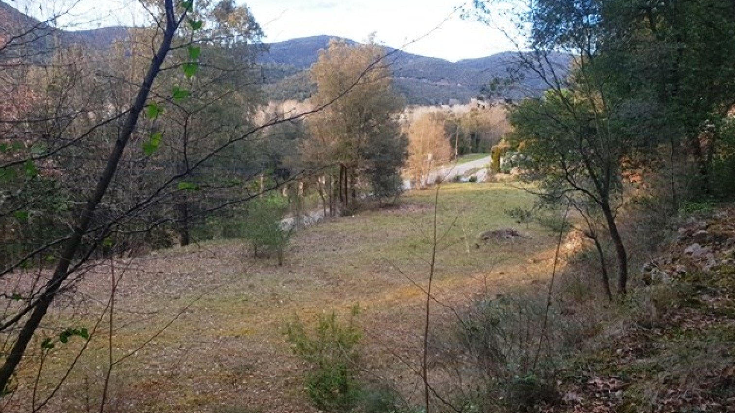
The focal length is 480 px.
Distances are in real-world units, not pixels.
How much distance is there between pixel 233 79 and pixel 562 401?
285 centimetres

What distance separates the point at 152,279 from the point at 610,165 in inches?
352

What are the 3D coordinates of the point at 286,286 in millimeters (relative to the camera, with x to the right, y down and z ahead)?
(-1762, 1735, 10378)

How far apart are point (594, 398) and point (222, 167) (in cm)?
310

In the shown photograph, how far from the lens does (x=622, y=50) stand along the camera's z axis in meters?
8.11

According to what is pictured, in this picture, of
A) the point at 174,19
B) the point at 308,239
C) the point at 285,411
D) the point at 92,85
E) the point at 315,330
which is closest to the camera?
the point at 174,19

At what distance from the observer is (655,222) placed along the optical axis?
7816 millimetres

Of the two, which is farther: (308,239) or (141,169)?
(308,239)

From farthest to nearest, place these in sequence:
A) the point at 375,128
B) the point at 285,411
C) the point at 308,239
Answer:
the point at 375,128 > the point at 308,239 > the point at 285,411

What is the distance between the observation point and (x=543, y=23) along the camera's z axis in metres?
7.41

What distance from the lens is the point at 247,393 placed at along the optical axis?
573cm

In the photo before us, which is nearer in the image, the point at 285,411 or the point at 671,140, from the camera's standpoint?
the point at 285,411

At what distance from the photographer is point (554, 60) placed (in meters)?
7.49

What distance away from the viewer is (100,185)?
172 cm

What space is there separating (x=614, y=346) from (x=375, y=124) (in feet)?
55.4

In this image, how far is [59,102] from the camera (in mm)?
2077

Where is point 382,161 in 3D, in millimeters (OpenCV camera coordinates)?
(643, -1946, 20753)

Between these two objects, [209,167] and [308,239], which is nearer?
[209,167]

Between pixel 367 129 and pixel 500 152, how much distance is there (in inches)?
394

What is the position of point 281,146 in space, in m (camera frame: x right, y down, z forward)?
(-3.58, -2.48, 19.77)

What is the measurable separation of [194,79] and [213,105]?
944 cm

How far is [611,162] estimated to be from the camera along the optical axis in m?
6.41

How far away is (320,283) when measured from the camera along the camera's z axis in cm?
1070
